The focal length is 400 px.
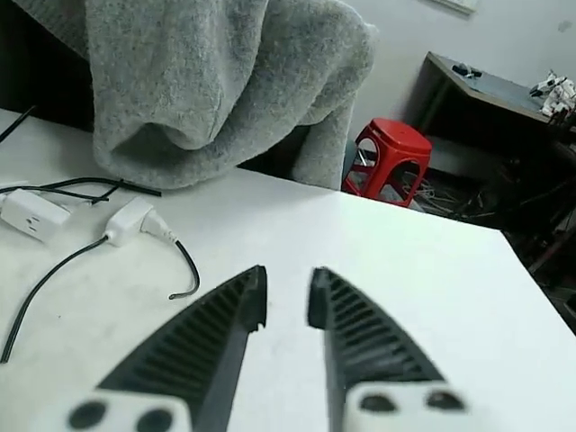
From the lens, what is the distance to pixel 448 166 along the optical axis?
199.2 centimetres

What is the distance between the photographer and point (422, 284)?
493 mm

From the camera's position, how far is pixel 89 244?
380 mm

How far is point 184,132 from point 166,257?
0.402ft

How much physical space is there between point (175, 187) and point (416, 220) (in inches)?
14.10

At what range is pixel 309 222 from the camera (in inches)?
20.60

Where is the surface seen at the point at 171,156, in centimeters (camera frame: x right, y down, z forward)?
(-13.5, -6.5, 43.9)

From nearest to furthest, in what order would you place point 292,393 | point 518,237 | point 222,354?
point 222,354, point 292,393, point 518,237

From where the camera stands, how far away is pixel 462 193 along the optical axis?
2005 millimetres

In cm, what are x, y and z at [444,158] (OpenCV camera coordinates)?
(71.7, -27.9, 197.1)

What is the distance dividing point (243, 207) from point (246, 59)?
18.9cm

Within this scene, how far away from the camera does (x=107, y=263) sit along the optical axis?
1.215 feet

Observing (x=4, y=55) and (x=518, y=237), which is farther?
(x=518, y=237)

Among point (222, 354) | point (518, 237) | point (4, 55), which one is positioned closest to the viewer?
point (222, 354)

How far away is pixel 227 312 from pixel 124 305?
27.4cm

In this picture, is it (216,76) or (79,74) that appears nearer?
(216,76)

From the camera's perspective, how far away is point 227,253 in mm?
432

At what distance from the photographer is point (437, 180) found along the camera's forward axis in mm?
2029

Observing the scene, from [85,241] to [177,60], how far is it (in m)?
0.188

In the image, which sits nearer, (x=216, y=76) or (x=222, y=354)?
(x=222, y=354)

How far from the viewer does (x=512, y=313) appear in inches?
19.85

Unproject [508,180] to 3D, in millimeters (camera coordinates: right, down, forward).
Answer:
(862, -146, 1651)

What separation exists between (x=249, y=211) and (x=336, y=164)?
5.35 inches
